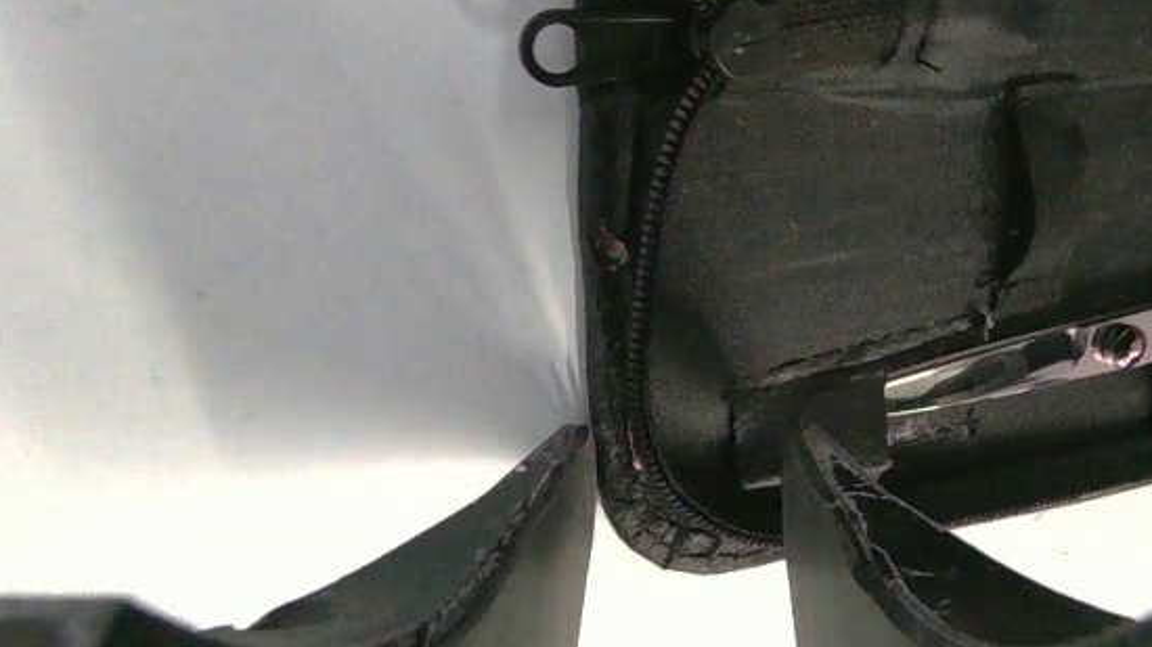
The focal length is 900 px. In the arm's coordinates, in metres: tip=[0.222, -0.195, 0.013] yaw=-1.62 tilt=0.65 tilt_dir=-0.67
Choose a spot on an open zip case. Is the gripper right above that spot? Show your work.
Open zip case: at (1094, 141)
Where the gripper would land: (675, 440)
Offset right in the image ~ 0.087 m
Offset up in the image ~ 0.043 m
Image right, in the arm's axes = (cos(yaw), sin(yaw)) = (cos(-1.62), sin(-1.62)) = (-0.049, -0.999)
Image up, in the arm's axes = (-sin(yaw), cos(yaw)) = (0.999, -0.049)
Move = offset right * image right + offset up * image up = 0.087 * (-0.049, -0.999) + 0.043 * (0.999, -0.049) = (0.039, -0.089) m
Goal = tip + move = (0.222, -0.195) + (0.039, -0.089) = (0.261, -0.284) m
Length of the move = sqrt(0.039**2 + (-0.089)**2) = 0.097 m
Lined up (within 0.02 m)? 0.097 >= 0.02, so no
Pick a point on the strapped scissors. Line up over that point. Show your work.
Strapped scissors: at (1136, 340)
Where the gripper would land: (675, 440)
Offset right in the image ~ 0.102 m
Offset up in the image ~ 0.002 m
Image right, in the arm's axes = (cos(yaw), sin(yaw)) = (cos(-1.62), sin(-1.62)) = (-0.049, -0.999)
Image up, in the arm's axes = (-sin(yaw), cos(yaw)) = (0.999, -0.049)
Move = offset right * image right + offset up * image up = 0.102 * (-0.049, -0.999) + 0.002 * (0.999, -0.049) = (-0.003, -0.102) m
Goal = tip + move = (0.222, -0.195) + (-0.003, -0.102) = (0.219, -0.297) m
Length of the move = sqrt((-0.003)**2 + (-0.102)**2) = 0.102 m
Lined up to begin with (within 0.02 m)? 0.102 >= 0.02, so no
